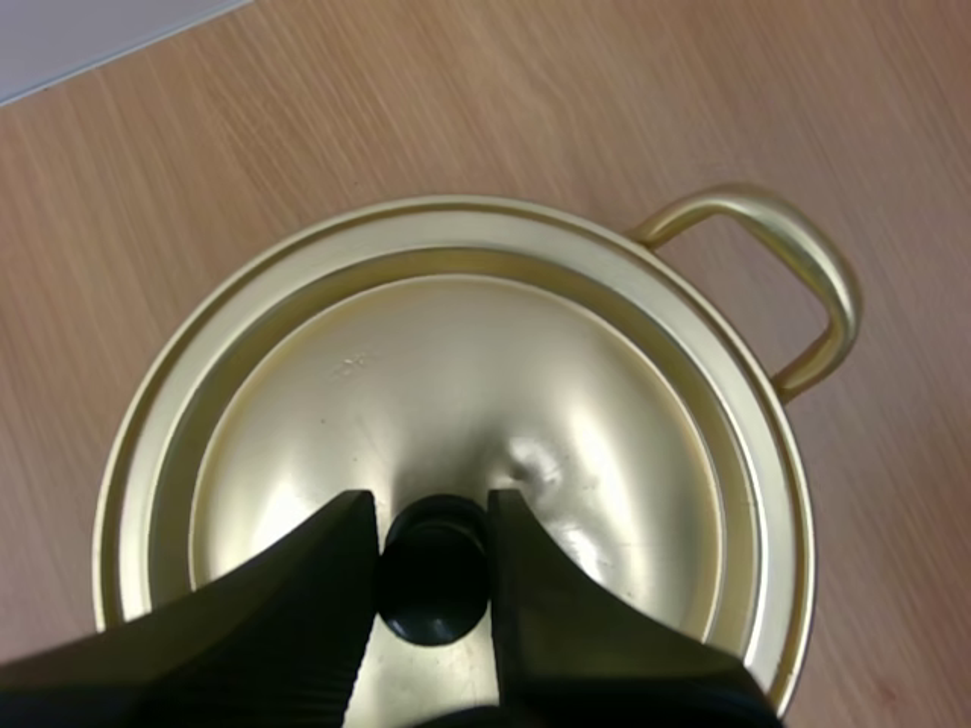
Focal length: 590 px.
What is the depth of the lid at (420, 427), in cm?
13.7
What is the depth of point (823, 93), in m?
0.218
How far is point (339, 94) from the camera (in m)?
0.218
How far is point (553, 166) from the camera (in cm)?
21.6
